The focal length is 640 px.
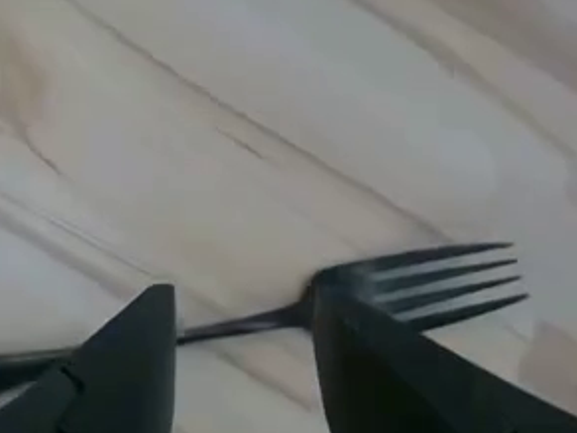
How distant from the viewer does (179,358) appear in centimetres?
18.1

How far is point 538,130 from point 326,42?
7.9cm

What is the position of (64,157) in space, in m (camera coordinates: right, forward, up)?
(-0.067, 0.185, 0.018)

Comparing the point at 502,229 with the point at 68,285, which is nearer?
the point at 68,285

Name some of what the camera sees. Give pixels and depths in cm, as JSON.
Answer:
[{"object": "dark fork", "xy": [421, 283], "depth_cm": 20.8}]

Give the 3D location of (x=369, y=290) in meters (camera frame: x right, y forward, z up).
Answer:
(0.024, 0.203, -0.023)

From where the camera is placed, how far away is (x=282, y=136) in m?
0.207

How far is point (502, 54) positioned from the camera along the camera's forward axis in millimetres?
237

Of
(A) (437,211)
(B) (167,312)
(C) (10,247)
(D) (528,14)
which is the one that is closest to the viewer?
(B) (167,312)

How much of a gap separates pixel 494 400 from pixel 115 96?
0.154 m

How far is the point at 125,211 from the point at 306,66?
77mm

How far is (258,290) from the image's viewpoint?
0.633ft

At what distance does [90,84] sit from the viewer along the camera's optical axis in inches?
7.57

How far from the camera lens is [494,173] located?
0.225m

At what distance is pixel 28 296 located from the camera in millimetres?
173

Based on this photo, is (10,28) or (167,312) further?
(10,28)

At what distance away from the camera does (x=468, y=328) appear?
8.23 inches

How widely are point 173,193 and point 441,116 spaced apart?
0.095 metres
